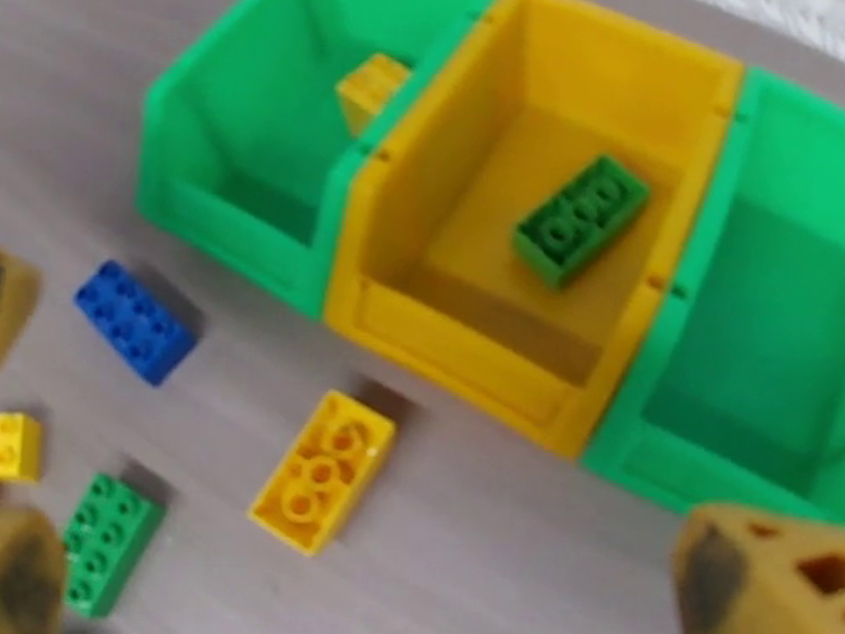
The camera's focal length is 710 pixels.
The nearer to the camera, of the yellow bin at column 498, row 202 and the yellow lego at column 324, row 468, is the yellow lego.
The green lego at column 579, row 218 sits 31.6 cm from the camera.
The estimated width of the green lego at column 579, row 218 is 3.5 cm.
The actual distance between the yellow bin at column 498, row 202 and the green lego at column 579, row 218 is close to 4.5 cm.
